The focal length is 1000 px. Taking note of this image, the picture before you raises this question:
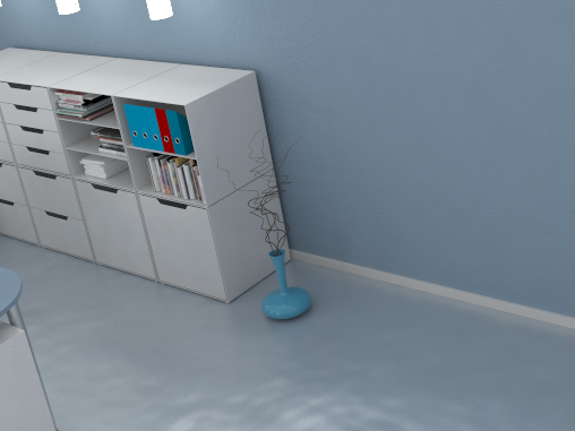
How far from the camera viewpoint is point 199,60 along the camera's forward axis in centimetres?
563

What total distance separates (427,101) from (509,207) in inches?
24.7

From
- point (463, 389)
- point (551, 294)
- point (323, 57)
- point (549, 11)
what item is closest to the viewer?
point (549, 11)

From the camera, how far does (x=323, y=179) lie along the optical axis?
538 cm

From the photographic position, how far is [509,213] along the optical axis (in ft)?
15.2

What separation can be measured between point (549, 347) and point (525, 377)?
0.25 meters

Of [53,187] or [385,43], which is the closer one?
[385,43]

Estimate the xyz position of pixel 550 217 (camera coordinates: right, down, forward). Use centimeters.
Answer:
(119, 1, 451)

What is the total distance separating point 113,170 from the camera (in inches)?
230

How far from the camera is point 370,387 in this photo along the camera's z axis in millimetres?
4549

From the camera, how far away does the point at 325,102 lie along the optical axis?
512cm

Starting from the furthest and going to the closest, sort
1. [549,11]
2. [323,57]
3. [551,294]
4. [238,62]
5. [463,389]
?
[238,62] → [323,57] → [551,294] → [463,389] → [549,11]

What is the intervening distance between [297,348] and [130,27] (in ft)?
7.32

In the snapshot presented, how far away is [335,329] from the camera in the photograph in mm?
5036

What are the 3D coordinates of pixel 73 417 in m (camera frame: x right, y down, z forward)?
(-0.99, 0.93, 4.75)

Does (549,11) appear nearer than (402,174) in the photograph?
Yes

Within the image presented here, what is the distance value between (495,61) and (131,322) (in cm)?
242

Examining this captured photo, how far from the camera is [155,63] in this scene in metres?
5.79

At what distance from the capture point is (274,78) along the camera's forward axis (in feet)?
17.4

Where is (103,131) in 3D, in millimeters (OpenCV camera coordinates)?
(-1023, -468, 5607)

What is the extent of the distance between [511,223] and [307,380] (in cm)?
120

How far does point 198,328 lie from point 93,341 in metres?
0.57

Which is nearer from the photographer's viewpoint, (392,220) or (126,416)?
(126,416)
